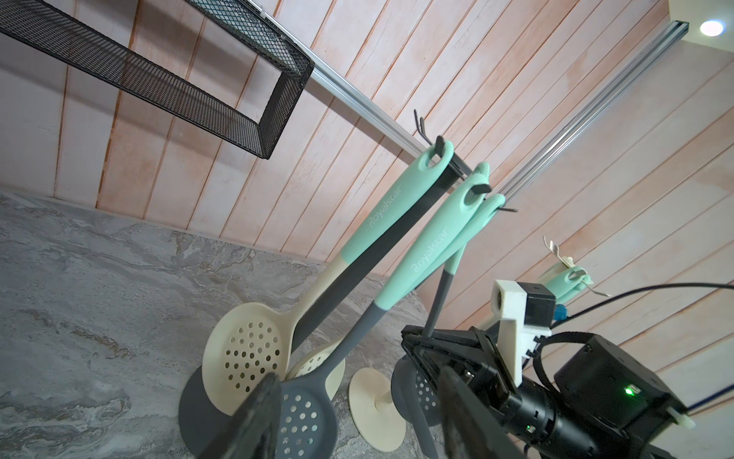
Relative to the jaws, the side-to-side position of the teal handle near (414, 182) is 3 centimeters right.
Measured against the claw, the mint-green handle near (460, 206) lies right.
To line up on the teal handle near (414, 182), the camera view shows the gripper should go up.
